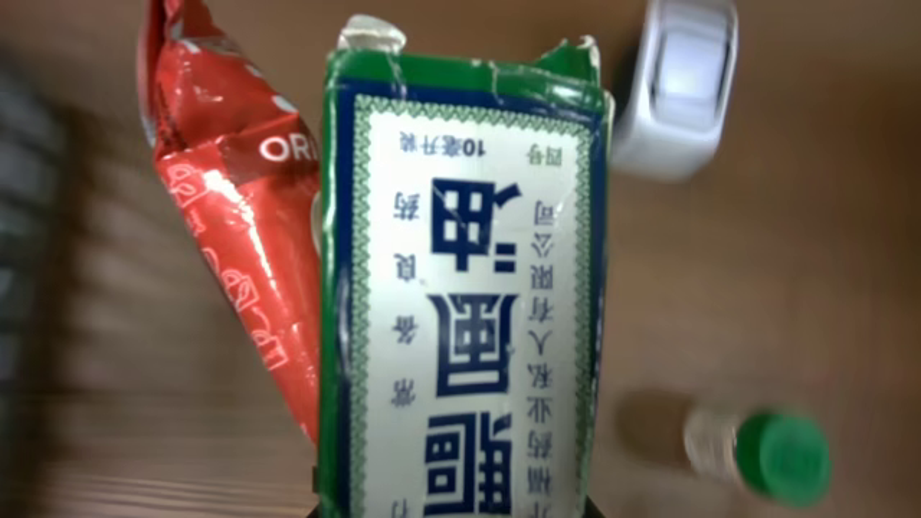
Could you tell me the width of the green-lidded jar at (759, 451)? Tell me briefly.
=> About 58 millimetres, judging by the image.
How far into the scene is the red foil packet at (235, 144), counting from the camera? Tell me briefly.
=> It's about 74 millimetres away.
